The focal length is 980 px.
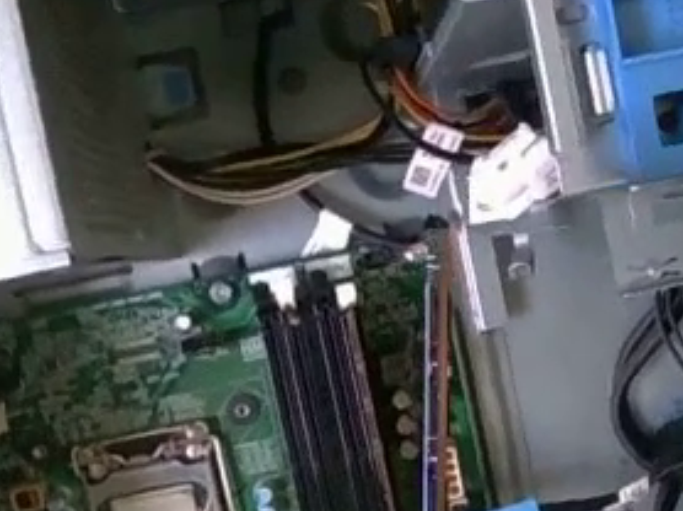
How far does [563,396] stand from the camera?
0.370 metres

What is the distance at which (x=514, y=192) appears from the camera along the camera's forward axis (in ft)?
0.774

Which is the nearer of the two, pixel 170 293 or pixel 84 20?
pixel 84 20

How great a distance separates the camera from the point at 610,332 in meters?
0.370

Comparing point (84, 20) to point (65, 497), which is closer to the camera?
point (84, 20)

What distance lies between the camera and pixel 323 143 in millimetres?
353

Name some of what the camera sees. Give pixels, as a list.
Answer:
- ram (431,495)

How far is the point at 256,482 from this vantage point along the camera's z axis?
1.153 feet

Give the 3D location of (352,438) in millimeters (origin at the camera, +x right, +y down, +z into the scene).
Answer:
(4, 65, 343)

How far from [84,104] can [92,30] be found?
0.046 meters

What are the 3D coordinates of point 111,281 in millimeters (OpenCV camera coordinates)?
(-84, 10, 356)

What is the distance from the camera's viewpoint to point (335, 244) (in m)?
0.355

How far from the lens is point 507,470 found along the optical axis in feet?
1.197

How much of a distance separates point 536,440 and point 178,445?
136mm

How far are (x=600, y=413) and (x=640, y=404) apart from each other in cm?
1.6

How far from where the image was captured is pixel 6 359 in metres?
0.350

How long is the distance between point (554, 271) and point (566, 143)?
0.173 meters
